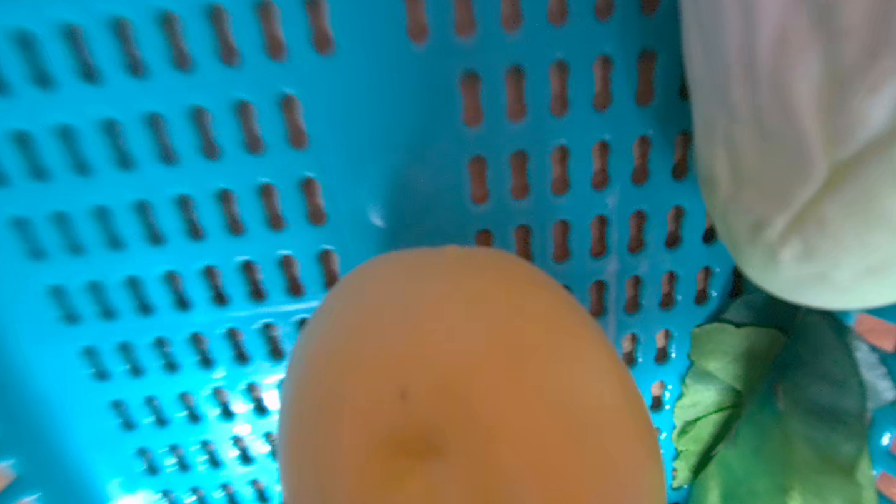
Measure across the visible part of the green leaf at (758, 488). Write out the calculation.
Real span: about 4.9 cm
Endpoints: (688, 497), (874, 476)
Apparent span = sqrt((874 - 688)^2 + (497 - 476)^2) = 187 px
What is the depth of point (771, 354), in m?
0.100
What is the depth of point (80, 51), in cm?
8.1
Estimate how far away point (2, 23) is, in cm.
7.7
